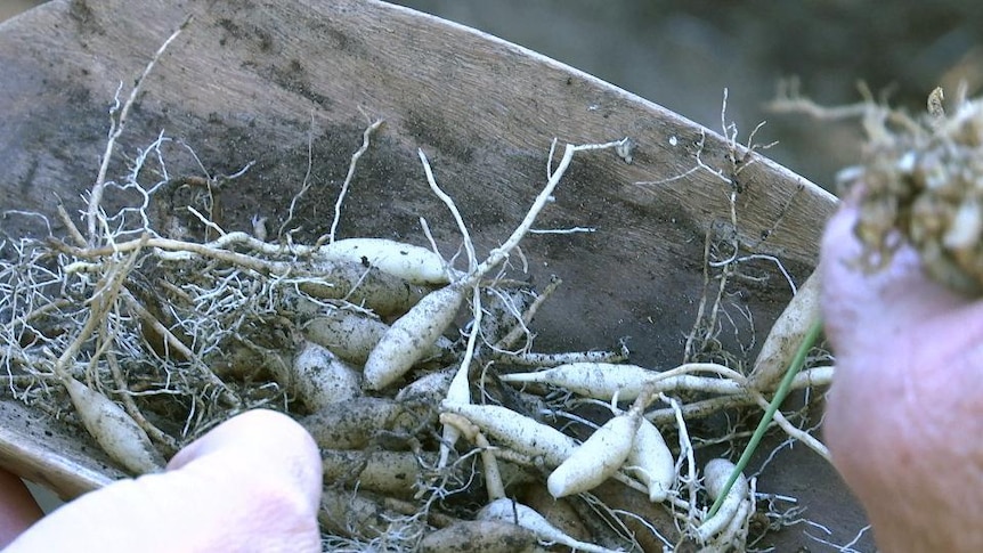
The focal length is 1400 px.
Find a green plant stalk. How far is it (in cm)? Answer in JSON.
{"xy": [771, 408], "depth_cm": 19.0}
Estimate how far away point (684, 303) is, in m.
0.254
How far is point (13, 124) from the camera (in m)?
0.267
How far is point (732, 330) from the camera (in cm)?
25.1
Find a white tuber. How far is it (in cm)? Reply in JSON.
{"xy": [114, 429], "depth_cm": 22.3}
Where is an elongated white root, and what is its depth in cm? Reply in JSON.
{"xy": [452, 294], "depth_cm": 23.5}
